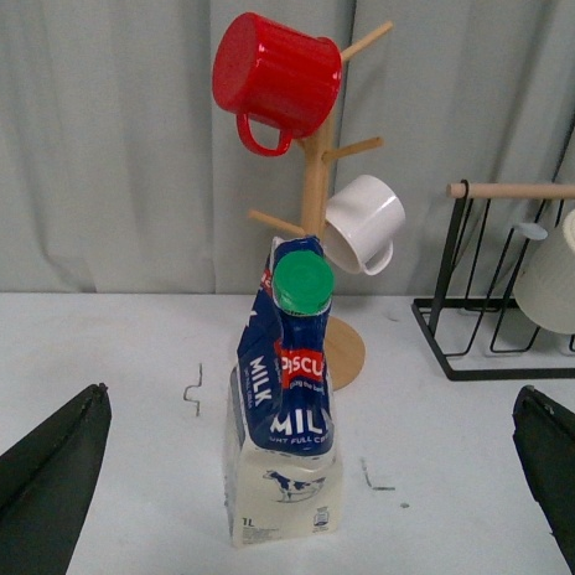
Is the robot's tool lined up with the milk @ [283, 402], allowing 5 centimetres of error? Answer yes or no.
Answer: No.
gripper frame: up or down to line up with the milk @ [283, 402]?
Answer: down
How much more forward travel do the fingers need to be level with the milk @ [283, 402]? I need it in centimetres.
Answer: 11.5
